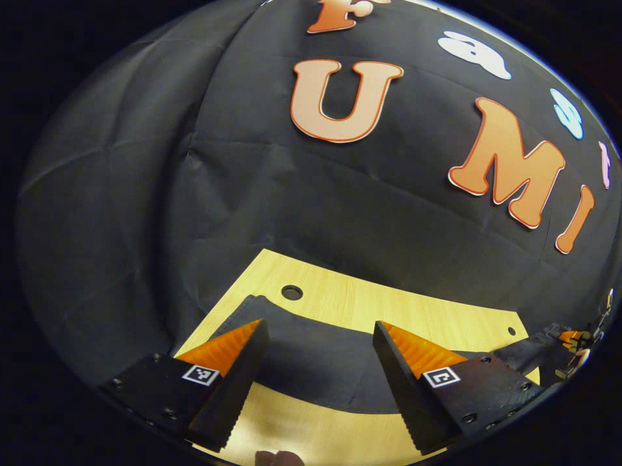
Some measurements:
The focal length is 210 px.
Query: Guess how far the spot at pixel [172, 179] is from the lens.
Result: 547 millimetres.
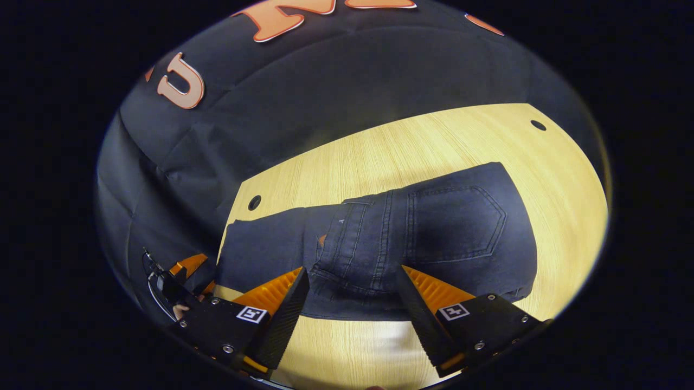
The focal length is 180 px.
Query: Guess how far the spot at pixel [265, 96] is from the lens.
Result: 329 millimetres.
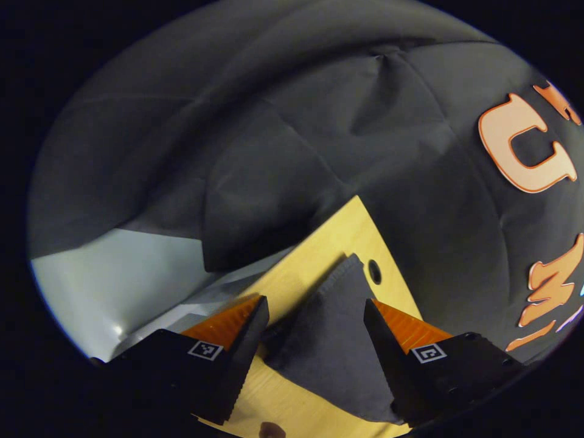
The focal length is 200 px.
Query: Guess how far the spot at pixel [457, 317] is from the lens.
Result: 392 millimetres.
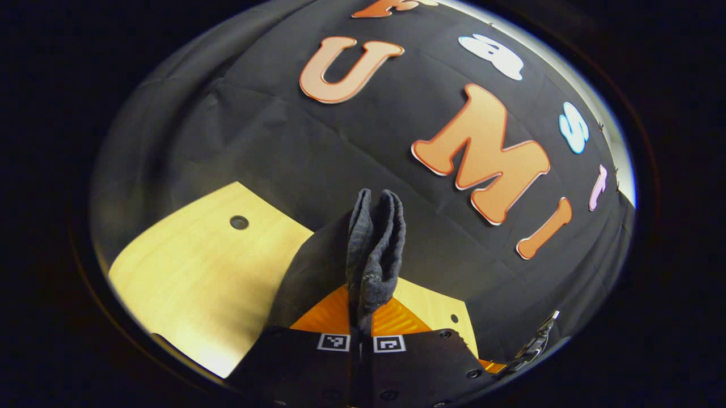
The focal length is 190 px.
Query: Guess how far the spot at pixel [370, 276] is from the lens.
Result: 87 millimetres.
